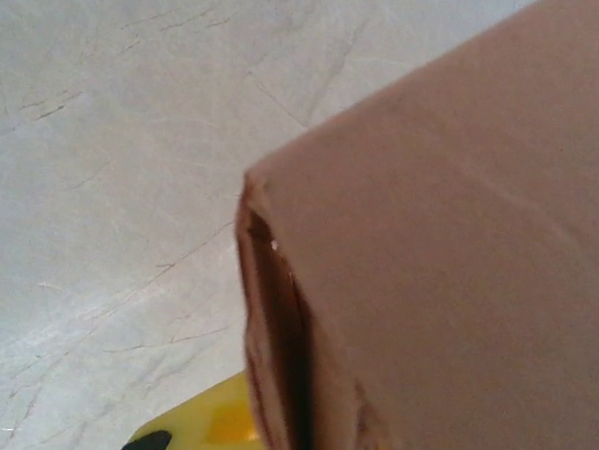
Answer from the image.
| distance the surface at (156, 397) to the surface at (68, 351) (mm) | 53 |
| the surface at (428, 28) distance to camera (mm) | 258 |
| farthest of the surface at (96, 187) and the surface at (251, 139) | surface at (251, 139) |
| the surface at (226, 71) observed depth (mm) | 192 |
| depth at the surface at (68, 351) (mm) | 190 |
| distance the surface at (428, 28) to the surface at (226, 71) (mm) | 135 |
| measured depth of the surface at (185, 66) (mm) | 181 |
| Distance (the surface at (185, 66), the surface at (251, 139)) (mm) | 45 |
